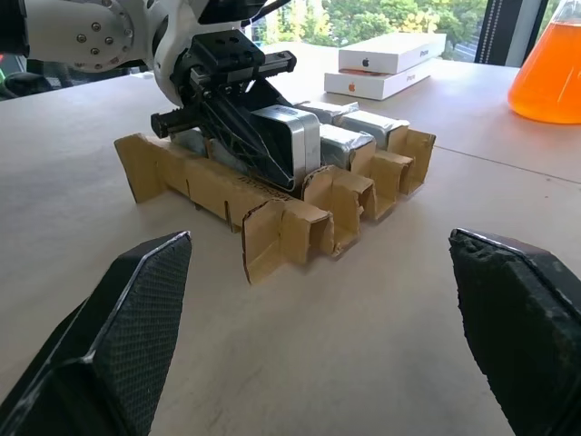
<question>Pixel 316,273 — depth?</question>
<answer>0.202 metres</answer>
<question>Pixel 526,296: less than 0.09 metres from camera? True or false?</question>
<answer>true</answer>
